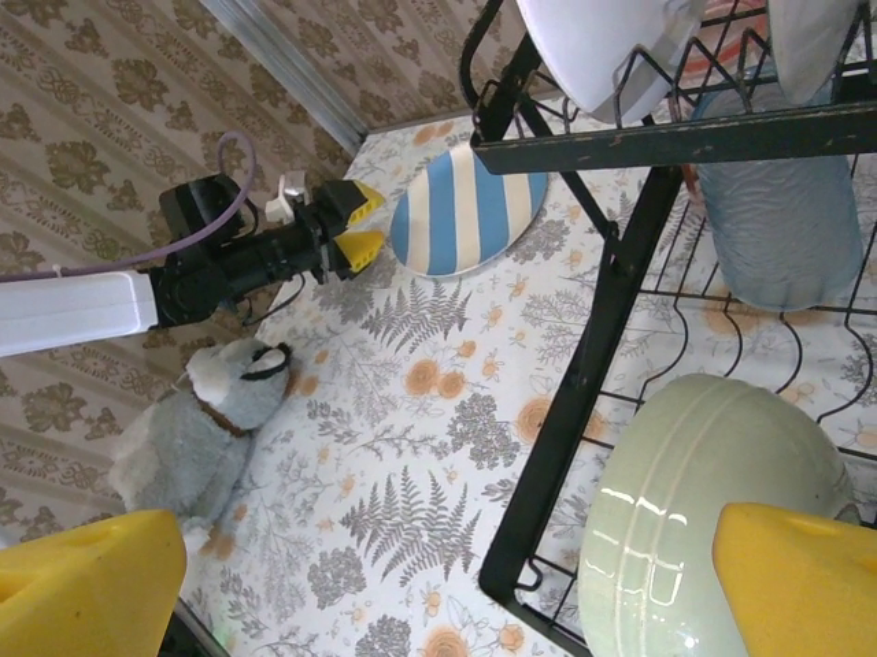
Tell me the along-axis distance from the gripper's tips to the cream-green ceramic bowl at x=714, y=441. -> Approx. 10.2 centimeters
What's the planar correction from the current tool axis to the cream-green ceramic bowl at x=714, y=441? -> Right: 10.8 centimeters; down: 5.9 centimeters
